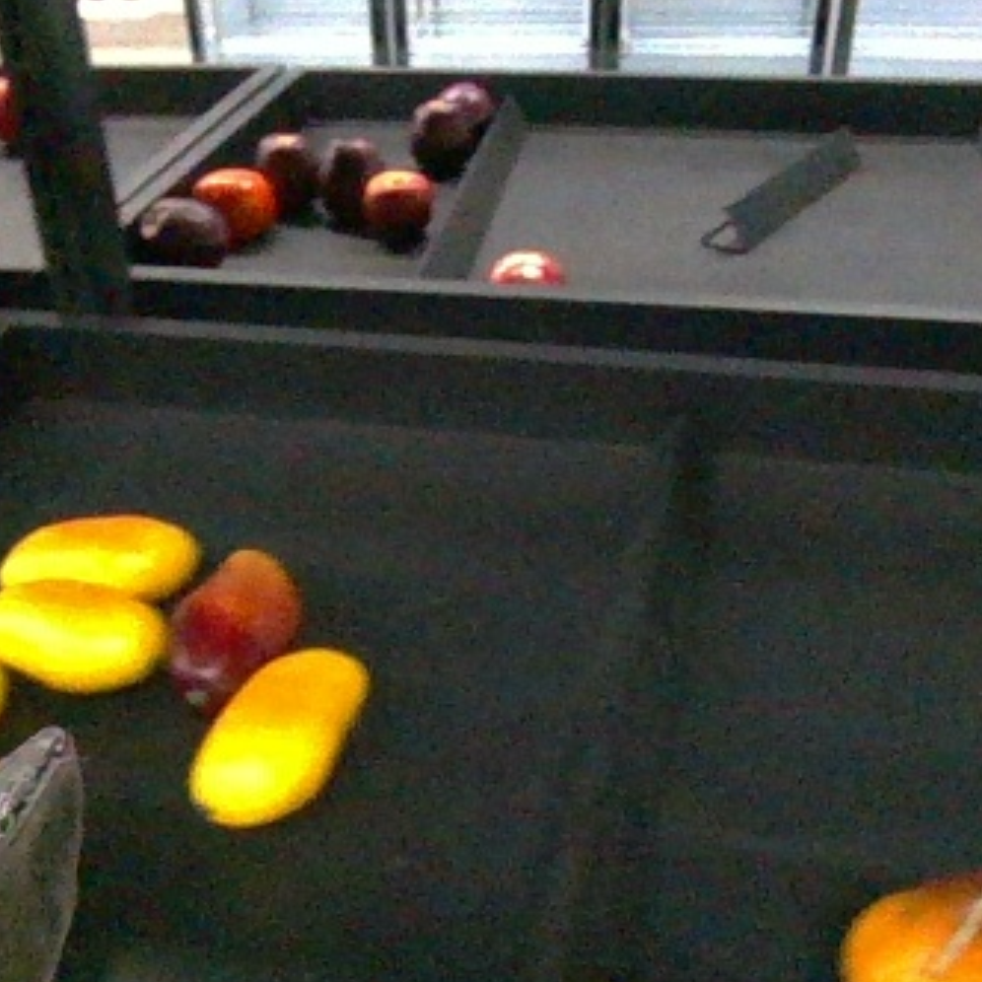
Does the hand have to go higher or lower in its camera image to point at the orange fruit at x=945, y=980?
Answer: down
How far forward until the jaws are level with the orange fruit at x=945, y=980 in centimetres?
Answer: 23
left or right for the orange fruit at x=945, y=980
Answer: right
